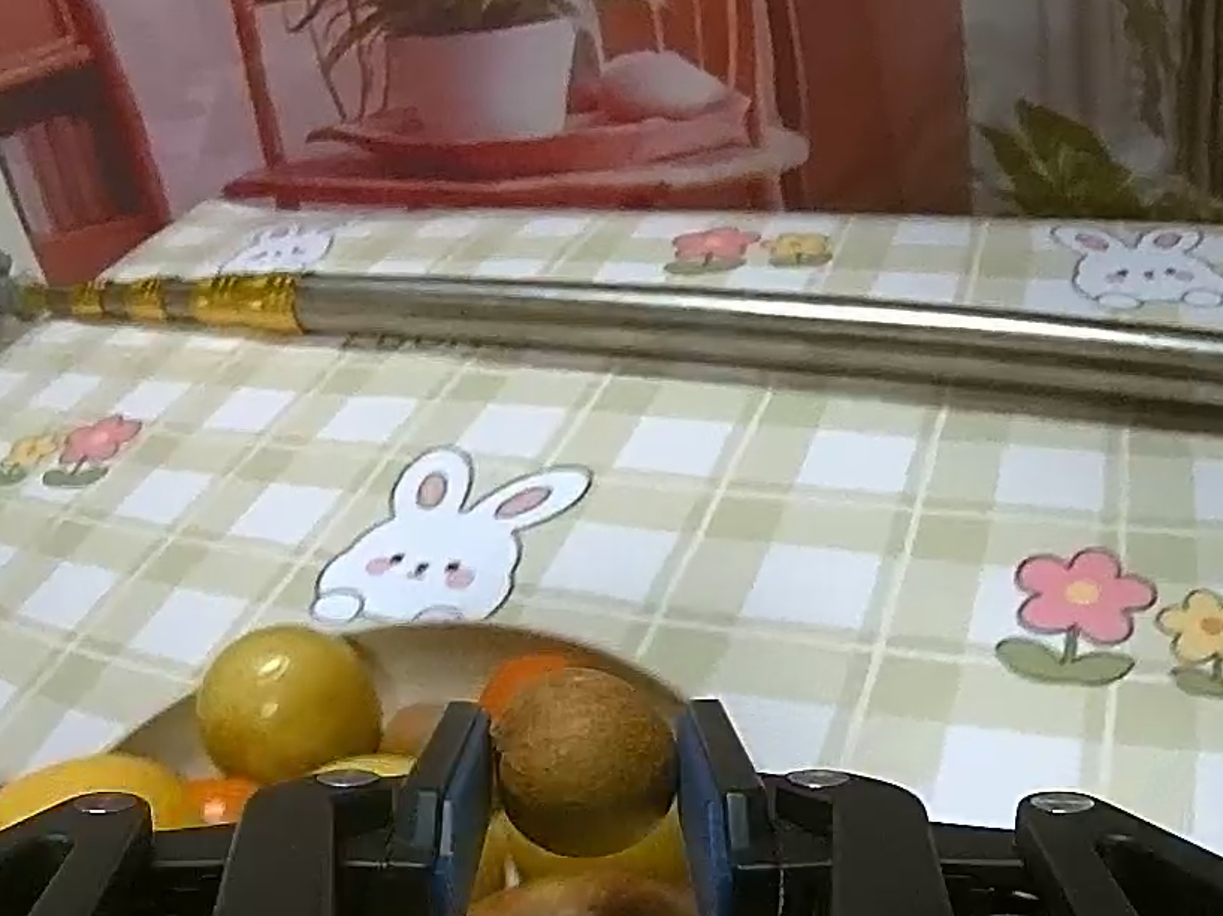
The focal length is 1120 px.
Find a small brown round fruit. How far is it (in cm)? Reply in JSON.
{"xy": [580, 747], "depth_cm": 13.4}
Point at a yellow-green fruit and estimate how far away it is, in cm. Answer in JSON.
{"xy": [281, 701], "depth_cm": 25.9}
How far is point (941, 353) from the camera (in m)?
0.382
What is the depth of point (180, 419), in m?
0.487
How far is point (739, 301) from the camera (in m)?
0.418
